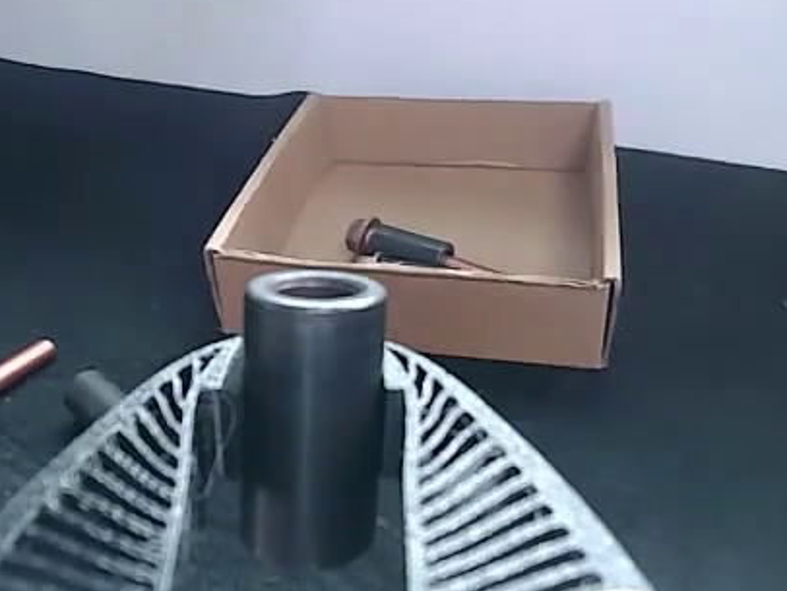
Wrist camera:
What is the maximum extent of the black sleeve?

about 0.041 metres

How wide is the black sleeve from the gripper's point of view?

about 0.020 metres

